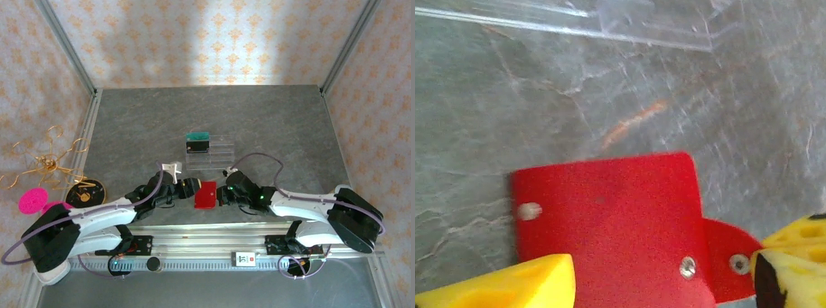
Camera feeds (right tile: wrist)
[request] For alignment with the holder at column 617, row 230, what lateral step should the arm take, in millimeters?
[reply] Left by 18 millimeters.
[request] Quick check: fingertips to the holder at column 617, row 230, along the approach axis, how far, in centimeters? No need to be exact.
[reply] 5 centimeters.
